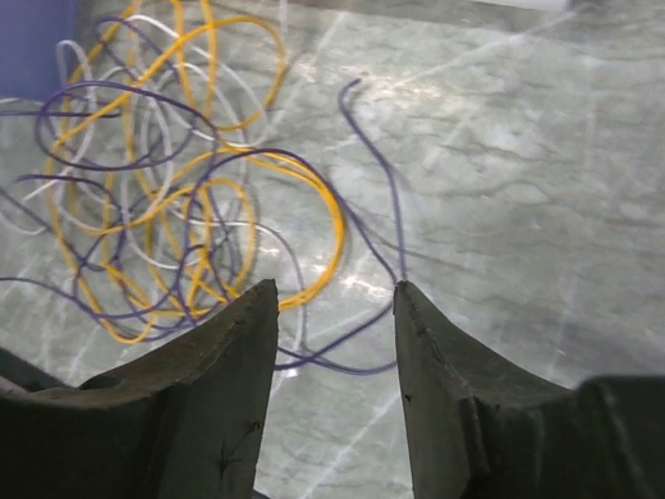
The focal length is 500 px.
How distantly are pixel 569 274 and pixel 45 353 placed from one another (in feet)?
1.027

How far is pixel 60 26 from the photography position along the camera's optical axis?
0.281 m

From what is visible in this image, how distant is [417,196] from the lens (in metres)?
0.220

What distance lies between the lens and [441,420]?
0.074 m

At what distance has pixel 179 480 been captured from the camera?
0.071 m

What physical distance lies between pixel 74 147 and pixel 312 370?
19.1 centimetres

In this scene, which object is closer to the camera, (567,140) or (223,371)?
(223,371)

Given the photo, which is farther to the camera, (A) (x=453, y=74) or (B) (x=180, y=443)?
(A) (x=453, y=74)

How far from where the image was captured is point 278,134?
24.4 cm

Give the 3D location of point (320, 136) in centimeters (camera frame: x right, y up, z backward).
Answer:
(-0.6, 5.3, -23.5)

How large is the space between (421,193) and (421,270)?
3.4cm

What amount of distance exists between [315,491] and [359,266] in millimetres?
120

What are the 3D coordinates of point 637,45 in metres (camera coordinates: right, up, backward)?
(0.114, 0.076, -0.180)

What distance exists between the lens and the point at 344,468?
0.824 feet

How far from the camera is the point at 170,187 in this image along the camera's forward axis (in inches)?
10.74

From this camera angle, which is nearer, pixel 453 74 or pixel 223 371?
pixel 223 371

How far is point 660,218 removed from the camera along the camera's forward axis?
0.184 m
